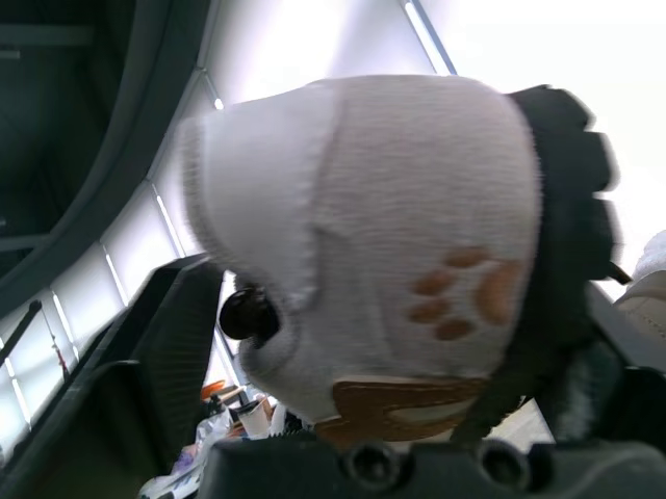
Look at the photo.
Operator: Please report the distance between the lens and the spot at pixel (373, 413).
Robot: 8cm
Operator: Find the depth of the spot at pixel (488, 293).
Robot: 6cm
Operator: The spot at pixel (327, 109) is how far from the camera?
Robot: 6cm
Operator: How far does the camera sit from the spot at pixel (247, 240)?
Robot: 7cm
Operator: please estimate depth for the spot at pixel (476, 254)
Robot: 6cm
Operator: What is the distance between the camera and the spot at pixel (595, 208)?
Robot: 6cm
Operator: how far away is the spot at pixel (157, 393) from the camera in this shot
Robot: 7cm
